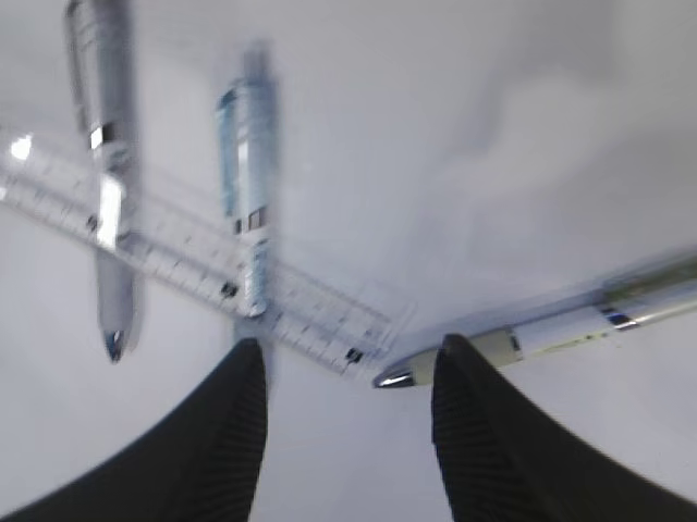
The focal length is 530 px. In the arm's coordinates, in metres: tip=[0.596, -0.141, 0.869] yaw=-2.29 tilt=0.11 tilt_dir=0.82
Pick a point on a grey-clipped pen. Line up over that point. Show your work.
Grey-clipped pen: pixel (98, 35)
Going straight down, the gripper lands at: (363, 227)
Gap right in the picture ≈ -0.083 m
Gap up in the picture ≈ 0.061 m
Picture right, in the arm's axes = (cos(yaw), sin(yaw)) = (cos(-2.29), sin(-2.29)) = (-0.659, -0.752)
Picture up, in the arm's axes = (-sin(yaw), cos(yaw)) = (0.752, -0.659)
Move = gap right · picture right + gap up · picture up = -0.083 · (-0.659, -0.752) + 0.061 · (0.752, -0.659) = (0.101, 0.022) m
Target = tip + move = (0.596, -0.141) + (0.101, 0.022) = (0.697, -0.119) m
Distance to move = √(0.101² + 0.022²) = 0.103 m
Lined up to begin with (within 0.02 m)? 0.103 ≥ 0.02, so no
